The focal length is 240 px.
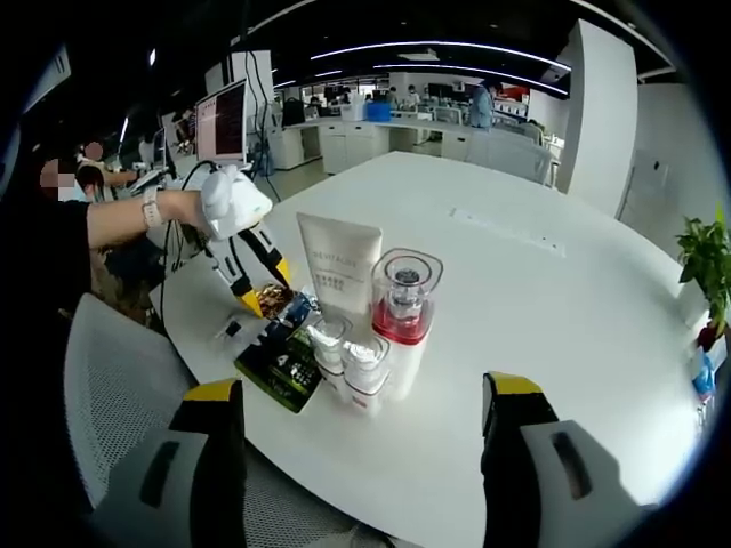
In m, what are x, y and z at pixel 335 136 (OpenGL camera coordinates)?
(-0.348, 1.687, -2.618)

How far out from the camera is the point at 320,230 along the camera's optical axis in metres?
0.146

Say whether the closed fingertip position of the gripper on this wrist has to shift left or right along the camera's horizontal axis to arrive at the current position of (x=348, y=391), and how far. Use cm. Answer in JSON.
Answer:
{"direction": "left", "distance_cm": 2.3}

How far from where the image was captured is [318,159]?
3.529 meters

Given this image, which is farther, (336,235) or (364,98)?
(364,98)

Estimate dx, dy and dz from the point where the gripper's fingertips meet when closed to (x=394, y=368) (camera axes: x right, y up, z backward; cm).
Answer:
(1.2, -1.7, -4.4)

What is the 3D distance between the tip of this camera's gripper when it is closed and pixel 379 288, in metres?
0.048

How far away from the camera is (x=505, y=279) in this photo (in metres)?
0.357

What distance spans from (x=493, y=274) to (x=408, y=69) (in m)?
5.417

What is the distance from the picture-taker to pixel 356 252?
14.1 cm

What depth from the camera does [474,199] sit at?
606 millimetres

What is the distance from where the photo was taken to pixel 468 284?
1.153ft

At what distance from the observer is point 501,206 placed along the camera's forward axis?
22.70 inches

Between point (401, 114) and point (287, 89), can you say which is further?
point (287, 89)

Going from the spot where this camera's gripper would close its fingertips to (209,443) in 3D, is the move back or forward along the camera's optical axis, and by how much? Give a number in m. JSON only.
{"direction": "back", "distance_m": 0.076}

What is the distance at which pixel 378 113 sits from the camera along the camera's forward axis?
232.1cm

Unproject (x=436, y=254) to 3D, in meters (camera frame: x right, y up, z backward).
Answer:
(0.131, 0.034, -0.417)

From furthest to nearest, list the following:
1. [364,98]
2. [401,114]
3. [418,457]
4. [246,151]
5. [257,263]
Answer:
[401,114], [364,98], [246,151], [257,263], [418,457]

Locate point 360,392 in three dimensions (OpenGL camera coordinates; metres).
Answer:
(-0.002, -0.087, -0.161)

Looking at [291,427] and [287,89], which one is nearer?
[291,427]

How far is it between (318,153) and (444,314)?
12.453 ft

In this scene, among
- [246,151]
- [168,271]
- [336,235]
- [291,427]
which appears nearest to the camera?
[336,235]

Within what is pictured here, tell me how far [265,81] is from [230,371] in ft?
15.894

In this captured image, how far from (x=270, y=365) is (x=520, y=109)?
5.162 metres

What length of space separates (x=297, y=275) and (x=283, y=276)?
43 mm

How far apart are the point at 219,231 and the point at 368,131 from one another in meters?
2.634

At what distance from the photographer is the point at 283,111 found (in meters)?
2.785
